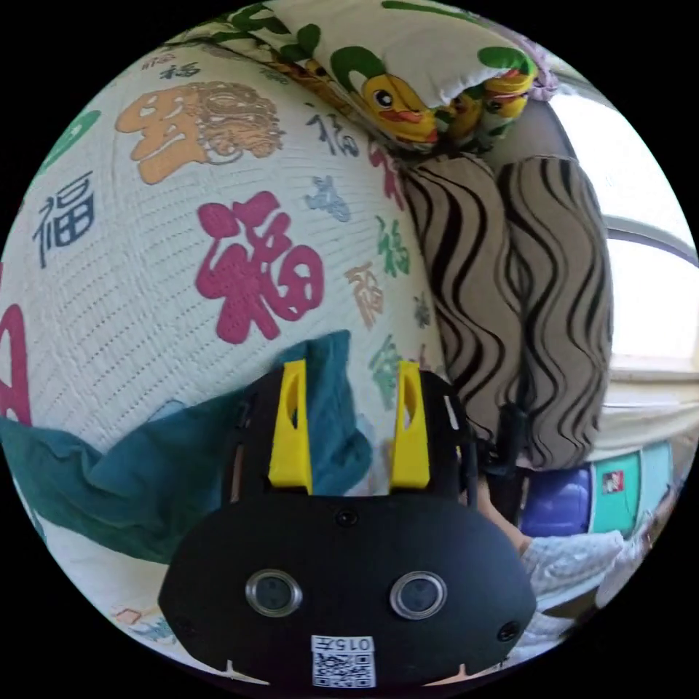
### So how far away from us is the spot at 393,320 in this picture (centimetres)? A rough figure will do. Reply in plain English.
Approximately 31 cm.

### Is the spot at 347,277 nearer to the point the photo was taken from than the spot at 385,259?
yes

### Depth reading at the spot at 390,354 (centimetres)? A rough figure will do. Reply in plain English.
The spot at 390,354 sits about 30 cm away.

